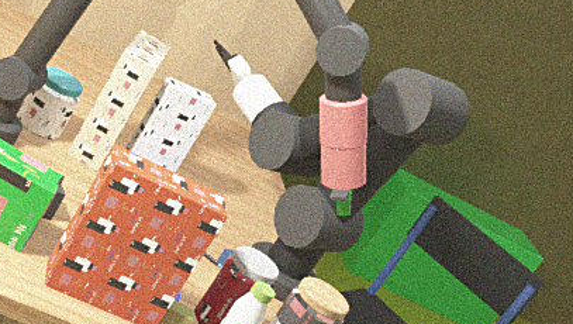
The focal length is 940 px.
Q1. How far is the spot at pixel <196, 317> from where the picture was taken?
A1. 4.4 feet

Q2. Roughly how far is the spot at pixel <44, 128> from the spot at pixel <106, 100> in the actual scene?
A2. 0.4 feet

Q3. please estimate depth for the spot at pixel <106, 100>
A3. 5.0 feet

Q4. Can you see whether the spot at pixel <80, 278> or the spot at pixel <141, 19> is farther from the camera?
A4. The spot at pixel <141, 19>

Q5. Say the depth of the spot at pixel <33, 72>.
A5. 4.6 feet

